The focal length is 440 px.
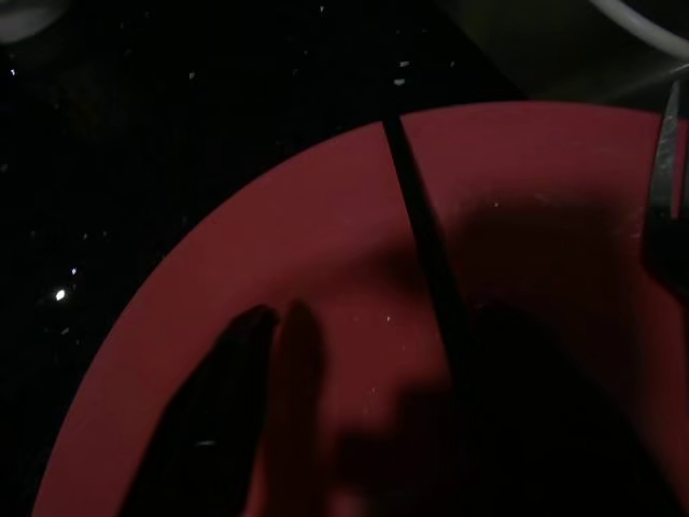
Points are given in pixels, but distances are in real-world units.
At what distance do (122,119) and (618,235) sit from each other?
0.714 ft

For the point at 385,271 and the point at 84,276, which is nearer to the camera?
the point at 385,271

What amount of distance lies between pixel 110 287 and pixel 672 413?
0.18 metres

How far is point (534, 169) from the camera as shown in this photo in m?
0.13

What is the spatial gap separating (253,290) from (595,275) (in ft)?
0.32

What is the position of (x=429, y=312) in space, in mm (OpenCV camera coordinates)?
(22, 15, 120)

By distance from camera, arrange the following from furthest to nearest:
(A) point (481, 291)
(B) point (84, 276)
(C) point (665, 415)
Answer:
(B) point (84, 276)
(A) point (481, 291)
(C) point (665, 415)

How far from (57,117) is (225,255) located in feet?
0.53

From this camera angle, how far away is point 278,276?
13.6cm

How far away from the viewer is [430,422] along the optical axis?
107mm

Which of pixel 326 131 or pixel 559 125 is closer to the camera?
pixel 559 125

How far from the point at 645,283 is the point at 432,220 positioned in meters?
0.06

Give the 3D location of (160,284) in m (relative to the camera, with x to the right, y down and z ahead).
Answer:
(-0.057, 0.009, 0.134)

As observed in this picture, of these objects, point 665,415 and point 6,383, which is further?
point 6,383

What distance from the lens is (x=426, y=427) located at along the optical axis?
0.11 m

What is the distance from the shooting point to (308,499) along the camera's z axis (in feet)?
0.37

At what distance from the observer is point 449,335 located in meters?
0.12

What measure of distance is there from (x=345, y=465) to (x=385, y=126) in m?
0.10

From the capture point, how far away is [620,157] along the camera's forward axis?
12.2 cm

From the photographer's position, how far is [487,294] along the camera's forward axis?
12.3 cm

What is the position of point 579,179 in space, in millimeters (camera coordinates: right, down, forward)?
(67, -22, 125)

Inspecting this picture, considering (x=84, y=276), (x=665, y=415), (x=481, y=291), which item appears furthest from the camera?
(x=84, y=276)

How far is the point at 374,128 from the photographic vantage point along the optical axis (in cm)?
14.8
